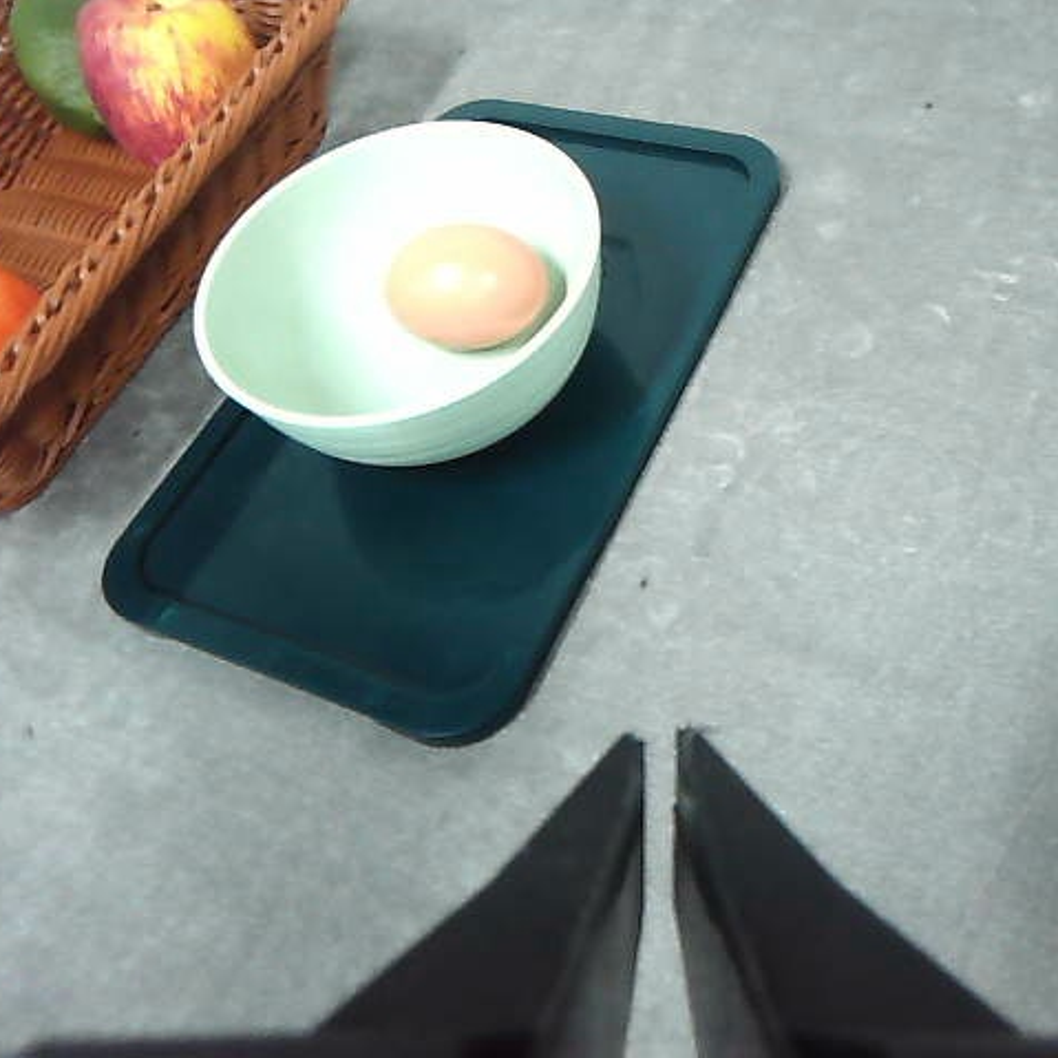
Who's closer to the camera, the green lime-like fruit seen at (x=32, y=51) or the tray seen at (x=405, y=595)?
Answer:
the tray
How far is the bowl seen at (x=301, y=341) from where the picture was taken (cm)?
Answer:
about 34.9 centimeters
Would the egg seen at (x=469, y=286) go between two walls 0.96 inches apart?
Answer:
no
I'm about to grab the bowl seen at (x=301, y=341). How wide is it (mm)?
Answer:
about 130 millimeters
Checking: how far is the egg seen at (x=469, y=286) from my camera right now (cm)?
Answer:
about 33.6 centimeters
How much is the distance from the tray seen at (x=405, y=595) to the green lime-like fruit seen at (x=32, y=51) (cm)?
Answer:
about 31.1 centimeters
